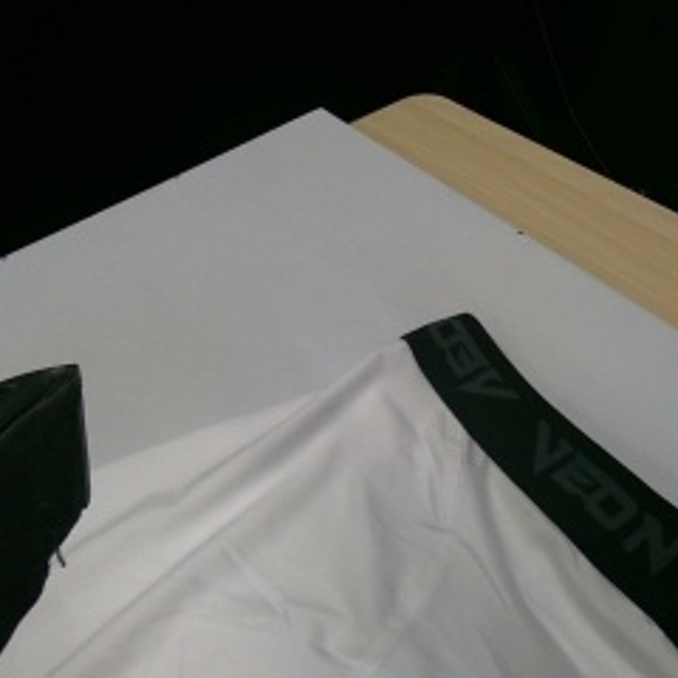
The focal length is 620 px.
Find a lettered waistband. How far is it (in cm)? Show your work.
Pixel: (574, 481)
Edge pixels: (579, 546), (644, 483)
Span in pixels = sqrt((644 - 579)^2 + (546 - 483)^2) = 91 px
Physical span: about 3.3 cm
Distance = focal length * physical span / span in pixels = 620 * 3.3 / 91 = 22.5 cm
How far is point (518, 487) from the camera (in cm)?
23.5
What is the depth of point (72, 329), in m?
0.342
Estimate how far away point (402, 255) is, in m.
0.343
